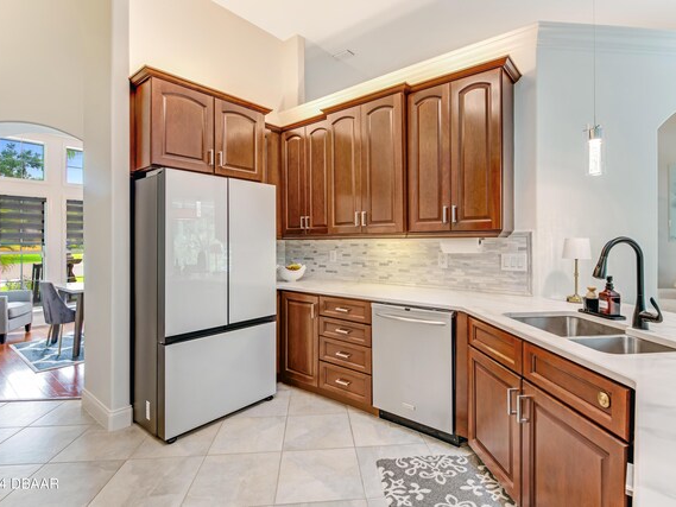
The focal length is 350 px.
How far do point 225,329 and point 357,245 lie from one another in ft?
4.98

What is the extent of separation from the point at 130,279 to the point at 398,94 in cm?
240

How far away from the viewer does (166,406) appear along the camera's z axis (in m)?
2.25

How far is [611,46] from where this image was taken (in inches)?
93.7

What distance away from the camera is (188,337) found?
2.34m

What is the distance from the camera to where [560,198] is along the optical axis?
238cm

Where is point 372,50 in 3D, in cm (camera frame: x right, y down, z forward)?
(37, -216, 371)

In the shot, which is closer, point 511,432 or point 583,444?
point 583,444

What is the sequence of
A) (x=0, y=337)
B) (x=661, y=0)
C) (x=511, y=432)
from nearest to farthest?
(x=511, y=432) < (x=661, y=0) < (x=0, y=337)

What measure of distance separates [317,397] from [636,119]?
10.3ft

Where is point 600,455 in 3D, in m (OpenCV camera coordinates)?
(0.84, 0.65, 1.10)

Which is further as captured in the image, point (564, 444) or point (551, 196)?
point (551, 196)

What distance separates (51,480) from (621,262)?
3.77m

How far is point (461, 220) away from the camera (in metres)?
2.41

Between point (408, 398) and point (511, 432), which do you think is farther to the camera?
point (408, 398)

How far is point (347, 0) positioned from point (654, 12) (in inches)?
99.7

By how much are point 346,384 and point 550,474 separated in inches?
62.8

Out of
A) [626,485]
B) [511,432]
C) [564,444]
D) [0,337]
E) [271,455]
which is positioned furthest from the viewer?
[0,337]

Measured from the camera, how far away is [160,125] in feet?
7.78

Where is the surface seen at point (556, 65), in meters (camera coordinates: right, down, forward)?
(1.50, -1.29, 2.38)

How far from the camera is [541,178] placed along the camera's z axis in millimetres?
2373

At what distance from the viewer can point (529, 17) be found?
3.06m

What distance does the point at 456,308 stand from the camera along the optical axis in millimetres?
2122
